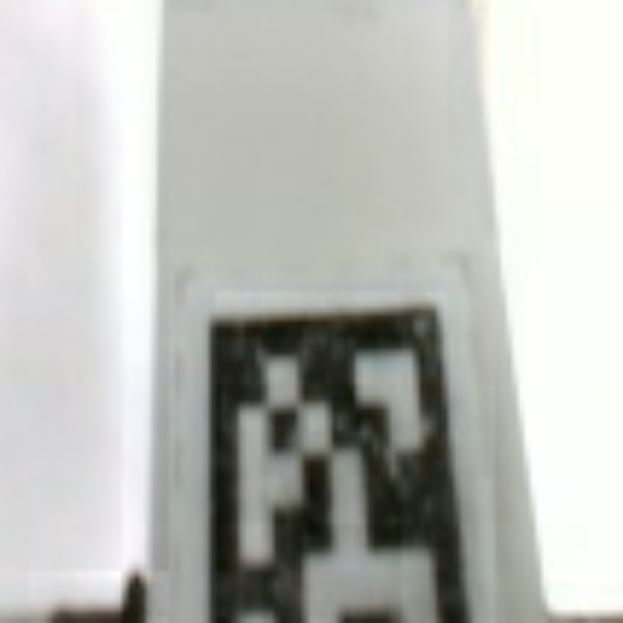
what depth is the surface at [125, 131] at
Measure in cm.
Approximately 18.5 centimeters.
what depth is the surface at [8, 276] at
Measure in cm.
Approximately 18.6 centimeters.
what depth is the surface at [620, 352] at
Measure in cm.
Approximately 20.0 centimeters.
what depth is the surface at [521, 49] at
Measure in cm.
Approximately 18.7 centimeters.
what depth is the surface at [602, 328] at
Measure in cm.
Approximately 19.9 centimeters.
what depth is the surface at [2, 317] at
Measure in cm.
Approximately 18.6 centimeters.
